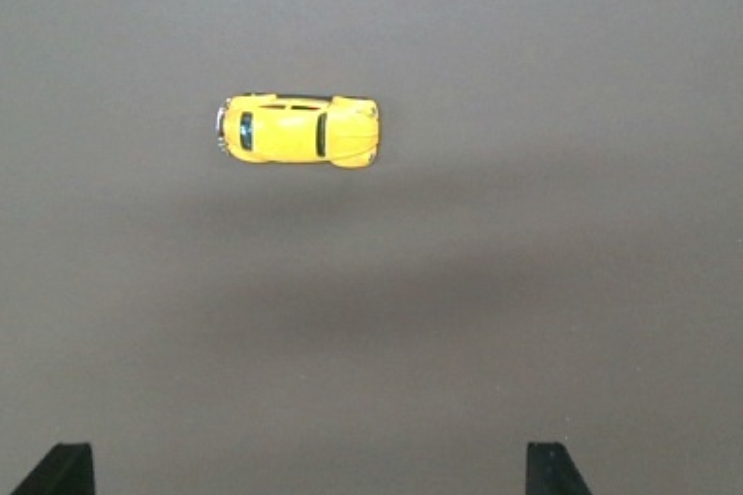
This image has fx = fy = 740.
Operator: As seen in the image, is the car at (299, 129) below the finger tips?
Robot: no
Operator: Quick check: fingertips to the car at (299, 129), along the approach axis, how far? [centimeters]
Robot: 32.0
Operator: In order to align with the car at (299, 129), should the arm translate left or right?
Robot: left
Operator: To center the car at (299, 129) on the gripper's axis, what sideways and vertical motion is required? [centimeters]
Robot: left 2.9, up 6.9
